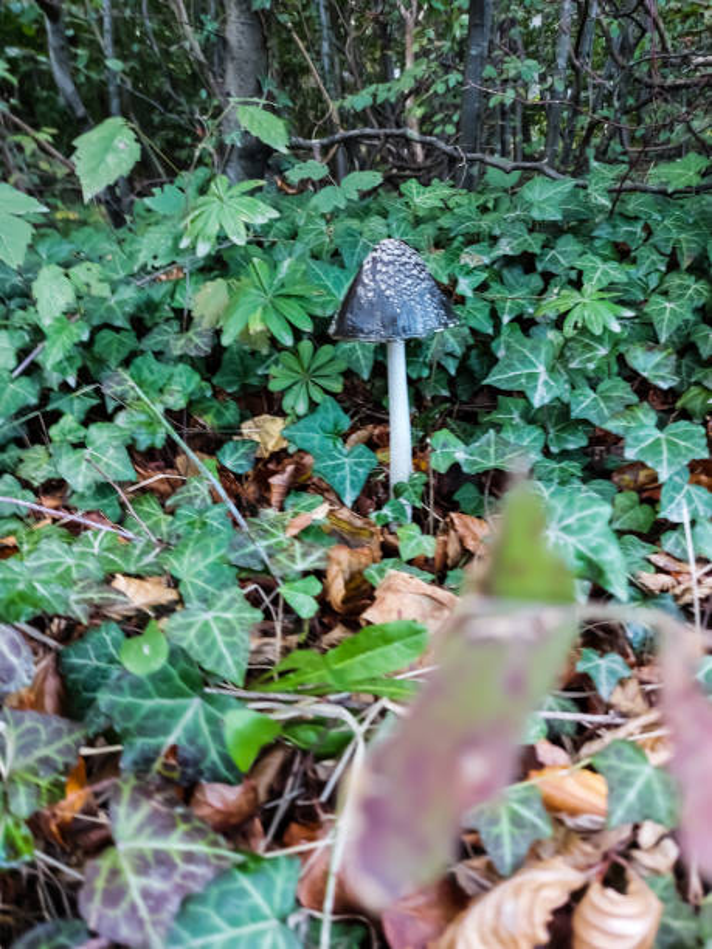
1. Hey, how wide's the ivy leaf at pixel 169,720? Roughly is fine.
7 cm
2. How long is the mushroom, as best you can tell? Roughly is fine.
16 cm
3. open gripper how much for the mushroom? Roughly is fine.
8 cm
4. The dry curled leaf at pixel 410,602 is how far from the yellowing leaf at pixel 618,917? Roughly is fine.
18 cm
